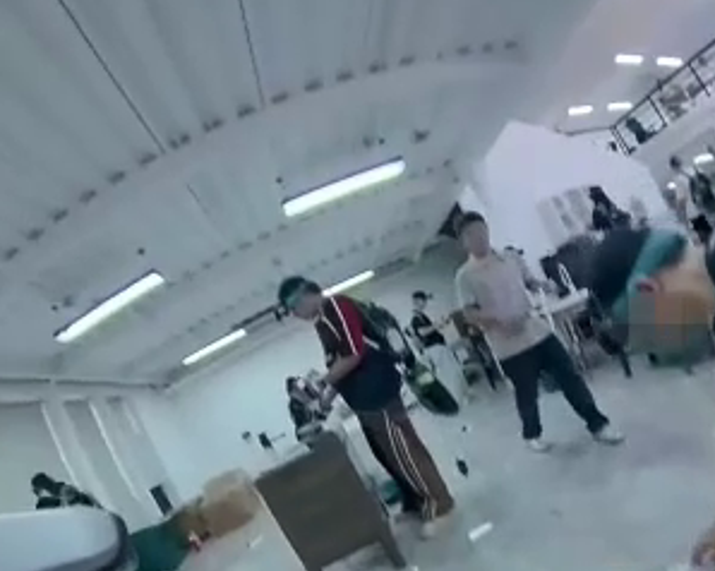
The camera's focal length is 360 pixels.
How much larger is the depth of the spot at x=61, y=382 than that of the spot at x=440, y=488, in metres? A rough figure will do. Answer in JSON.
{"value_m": 2.3}
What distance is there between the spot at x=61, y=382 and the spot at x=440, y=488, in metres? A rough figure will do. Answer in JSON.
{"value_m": 5.0}
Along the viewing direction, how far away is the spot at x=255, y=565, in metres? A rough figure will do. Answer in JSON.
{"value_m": 2.3}
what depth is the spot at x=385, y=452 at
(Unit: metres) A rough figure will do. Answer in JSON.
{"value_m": 1.9}
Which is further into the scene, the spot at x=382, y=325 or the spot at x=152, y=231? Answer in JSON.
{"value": "spot at x=152, y=231"}
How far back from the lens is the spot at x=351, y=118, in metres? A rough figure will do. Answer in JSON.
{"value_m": 3.2}
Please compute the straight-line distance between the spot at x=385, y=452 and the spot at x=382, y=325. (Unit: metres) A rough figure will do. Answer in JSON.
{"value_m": 0.7}
